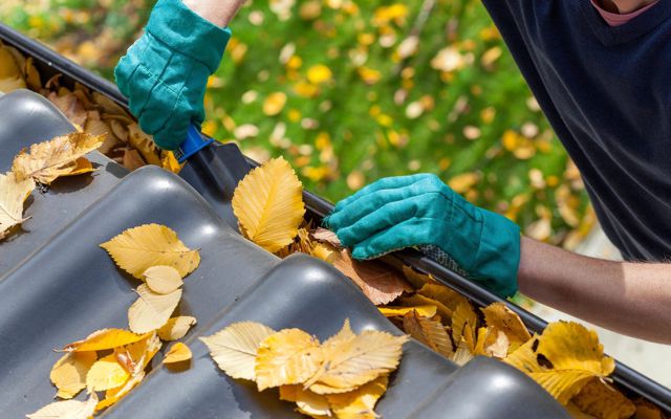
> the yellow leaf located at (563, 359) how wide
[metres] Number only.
0.07
